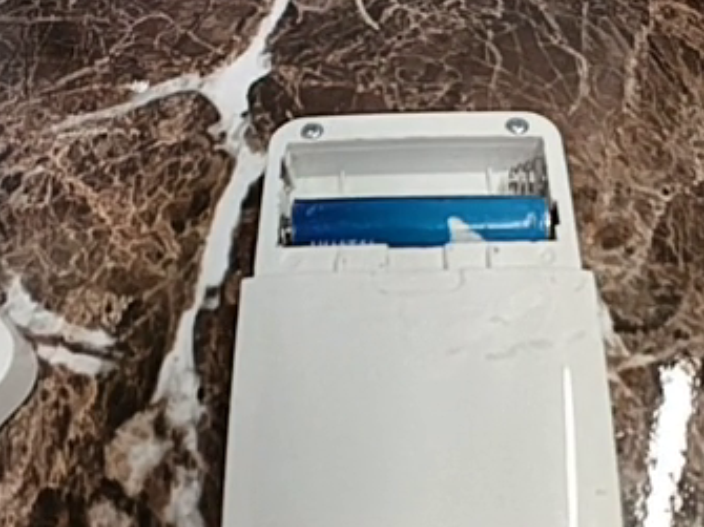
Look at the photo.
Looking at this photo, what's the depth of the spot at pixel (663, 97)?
14.5 cm
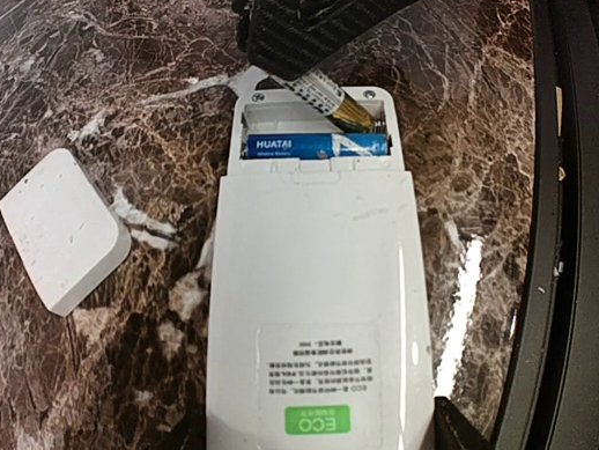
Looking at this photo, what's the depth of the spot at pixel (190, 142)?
13.6 cm
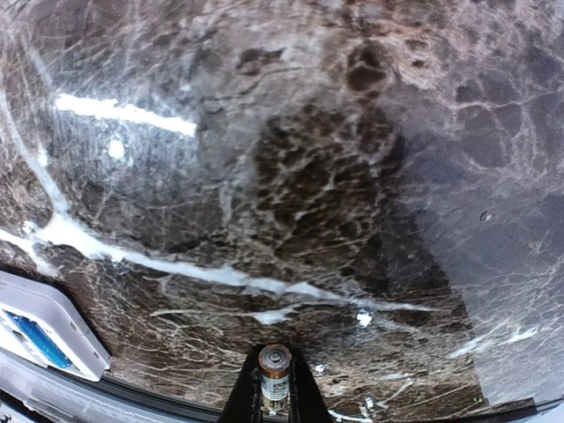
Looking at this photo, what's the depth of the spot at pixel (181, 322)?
8.5 cm
